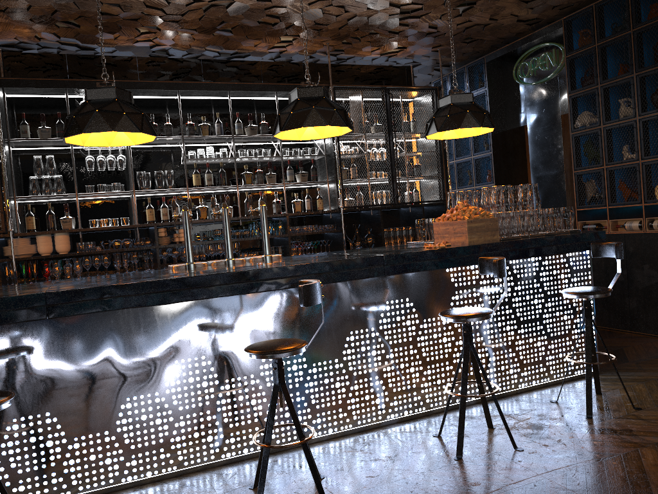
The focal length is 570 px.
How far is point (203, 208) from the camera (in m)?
6.472
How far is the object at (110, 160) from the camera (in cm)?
620.7
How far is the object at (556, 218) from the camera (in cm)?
467.8
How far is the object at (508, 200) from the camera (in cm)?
450.0
